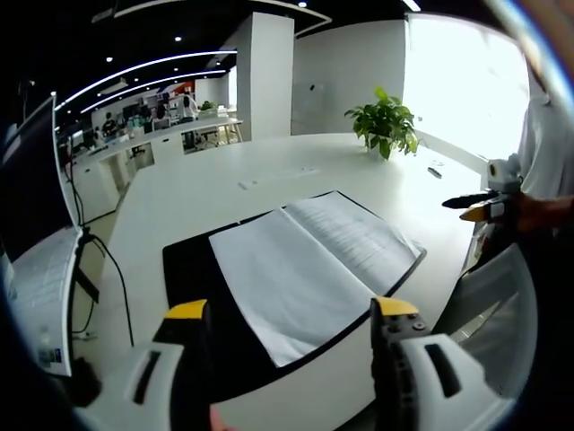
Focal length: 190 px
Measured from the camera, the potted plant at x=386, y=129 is 740mm away.
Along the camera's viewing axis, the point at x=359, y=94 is 2295mm out.
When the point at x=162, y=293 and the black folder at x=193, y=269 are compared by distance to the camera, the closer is the point at x=162, y=293.
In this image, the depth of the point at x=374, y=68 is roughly 1910mm.
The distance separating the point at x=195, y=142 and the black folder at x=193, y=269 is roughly 4427mm.
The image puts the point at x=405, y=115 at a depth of 712mm.
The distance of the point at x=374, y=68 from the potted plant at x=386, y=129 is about 2213mm.
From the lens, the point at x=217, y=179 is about 624mm away.
